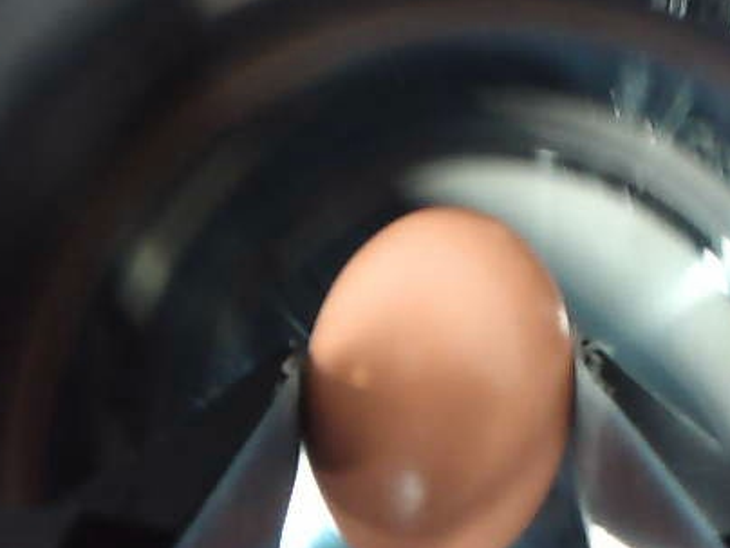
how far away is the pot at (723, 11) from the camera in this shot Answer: 14.1 cm
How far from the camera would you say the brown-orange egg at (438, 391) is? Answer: 11.0 cm
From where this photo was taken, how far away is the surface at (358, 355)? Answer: 11.6 cm
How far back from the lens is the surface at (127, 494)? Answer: 8.7 cm
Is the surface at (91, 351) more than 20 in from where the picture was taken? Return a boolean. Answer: false
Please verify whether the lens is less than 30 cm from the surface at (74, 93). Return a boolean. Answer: true
